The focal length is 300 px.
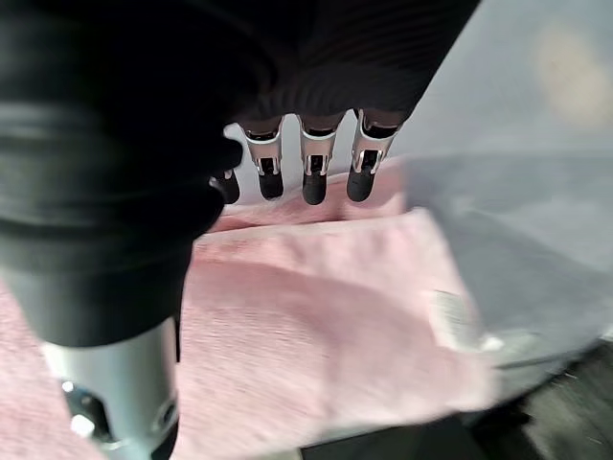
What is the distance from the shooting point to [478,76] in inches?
7.49

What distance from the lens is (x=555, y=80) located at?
0.652ft

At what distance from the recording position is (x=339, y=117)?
4.36 inches

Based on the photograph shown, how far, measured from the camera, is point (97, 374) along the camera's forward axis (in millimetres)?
59

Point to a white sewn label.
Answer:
[448,316]

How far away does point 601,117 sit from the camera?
225 mm

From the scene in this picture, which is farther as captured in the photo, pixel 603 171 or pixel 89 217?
pixel 603 171

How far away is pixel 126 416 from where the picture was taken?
0.211 feet

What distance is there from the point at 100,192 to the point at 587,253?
0.48m

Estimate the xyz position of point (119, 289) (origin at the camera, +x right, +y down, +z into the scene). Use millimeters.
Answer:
(-32, 8, 55)

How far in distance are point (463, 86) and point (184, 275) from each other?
211 millimetres

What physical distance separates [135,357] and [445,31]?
0.319ft

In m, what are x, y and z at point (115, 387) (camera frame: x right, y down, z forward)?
(-0.036, 0.029, 0.061)

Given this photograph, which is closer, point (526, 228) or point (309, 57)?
point (309, 57)

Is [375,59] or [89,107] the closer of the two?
[89,107]

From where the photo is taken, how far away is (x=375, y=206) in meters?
0.25

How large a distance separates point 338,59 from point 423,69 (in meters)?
0.03

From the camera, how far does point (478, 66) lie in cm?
18.6
